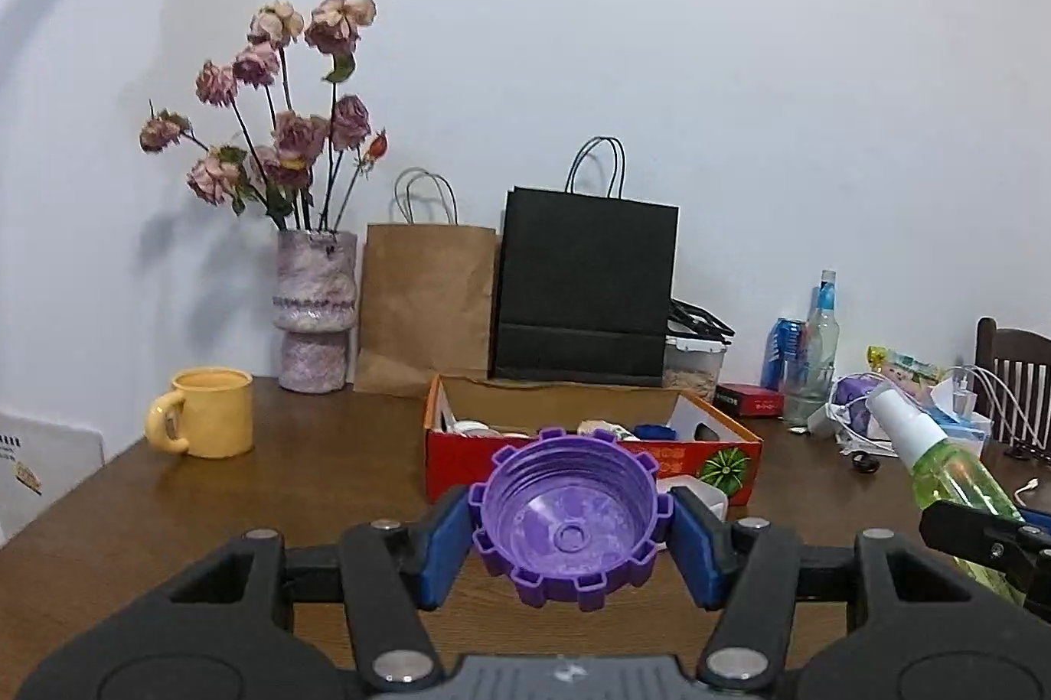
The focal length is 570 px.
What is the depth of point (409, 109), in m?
0.834
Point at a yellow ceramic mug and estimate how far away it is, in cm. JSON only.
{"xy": [207, 412], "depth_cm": 49.4}
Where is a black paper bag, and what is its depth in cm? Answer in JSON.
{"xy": [585, 288], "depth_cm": 82.8}
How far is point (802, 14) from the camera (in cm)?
90.3
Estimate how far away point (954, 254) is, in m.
1.056
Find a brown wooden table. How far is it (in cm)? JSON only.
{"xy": [331, 483], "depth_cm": 50.5}
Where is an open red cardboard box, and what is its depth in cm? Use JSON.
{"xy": [718, 460], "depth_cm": 54.0}
